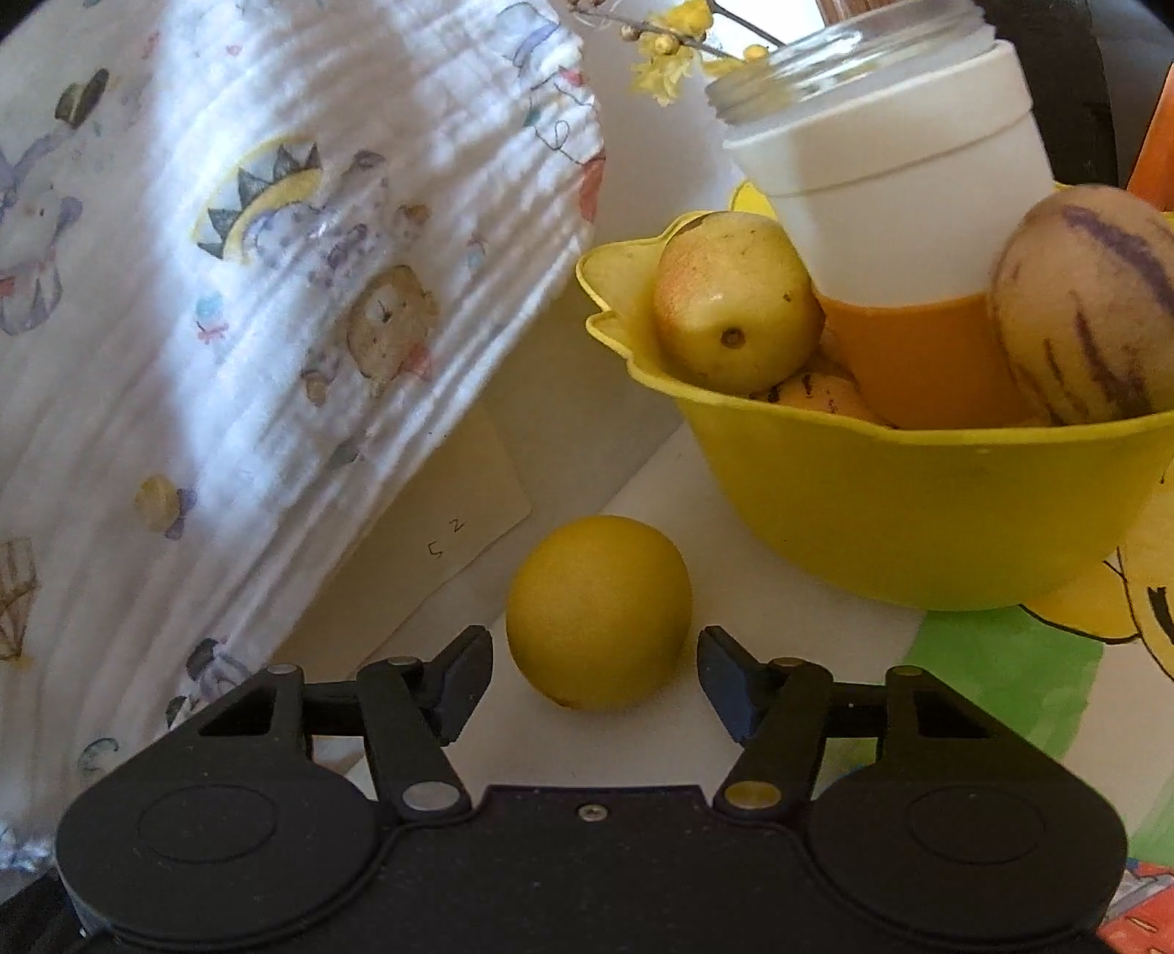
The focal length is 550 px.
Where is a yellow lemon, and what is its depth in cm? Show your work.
Pixel: (601, 601)
Edge pixels: (592, 709), (605, 515)
Size in the image = √((605 - 592)² + (709 - 515)²) = 194 px
Real size ≈ 5.5 cm
Distance from the camera = focal length · real size / size in the image = 550 · 5.5 / 194 = 15.6 cm
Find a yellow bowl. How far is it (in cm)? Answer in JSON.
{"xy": [910, 518], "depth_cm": 9.7}
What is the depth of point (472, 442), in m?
0.186
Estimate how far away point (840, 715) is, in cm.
8.2
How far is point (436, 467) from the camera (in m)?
0.178
